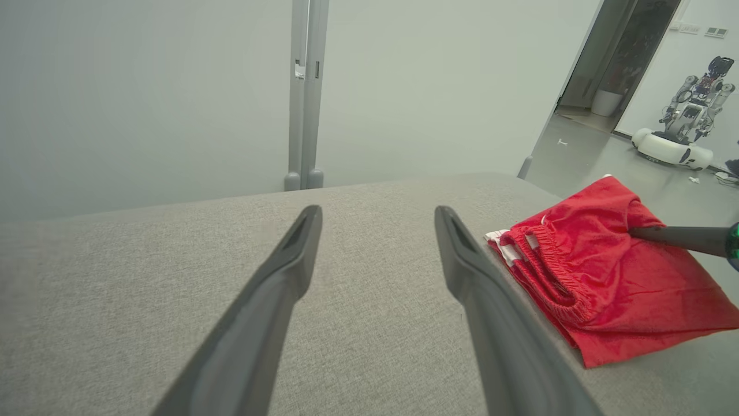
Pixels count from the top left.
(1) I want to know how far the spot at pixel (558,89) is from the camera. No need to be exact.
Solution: It's about 41 inches away.
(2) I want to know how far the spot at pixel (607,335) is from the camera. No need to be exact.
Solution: It's about 9 inches away.
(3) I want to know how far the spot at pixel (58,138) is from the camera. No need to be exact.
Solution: It's about 18 inches away.
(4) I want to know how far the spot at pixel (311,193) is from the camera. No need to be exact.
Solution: It's about 16 inches away.
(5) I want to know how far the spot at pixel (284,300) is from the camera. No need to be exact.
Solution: It's about 3 inches away.
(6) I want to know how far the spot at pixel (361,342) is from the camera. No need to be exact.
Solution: It's about 8 inches away.
